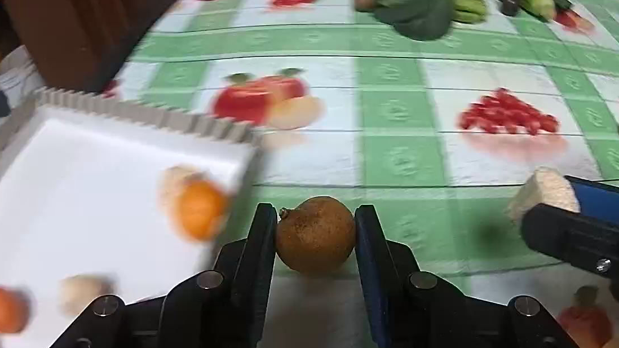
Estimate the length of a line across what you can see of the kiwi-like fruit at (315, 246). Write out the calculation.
True span ~ 2.7 cm
Opposite edges: (315, 197), (315, 276)
Apparent span = 276 - 197 = 79 px
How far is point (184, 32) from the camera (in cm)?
36.9
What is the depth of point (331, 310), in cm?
16.0
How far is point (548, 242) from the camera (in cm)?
10.1
